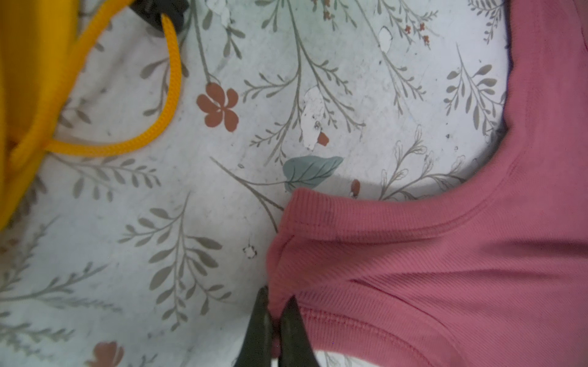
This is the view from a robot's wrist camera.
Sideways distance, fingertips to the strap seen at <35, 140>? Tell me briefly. Close to 7.5 centimetres to the left.
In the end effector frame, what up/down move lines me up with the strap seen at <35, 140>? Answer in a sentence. The strap seen at <35, 140> is 7.0 centimetres up.
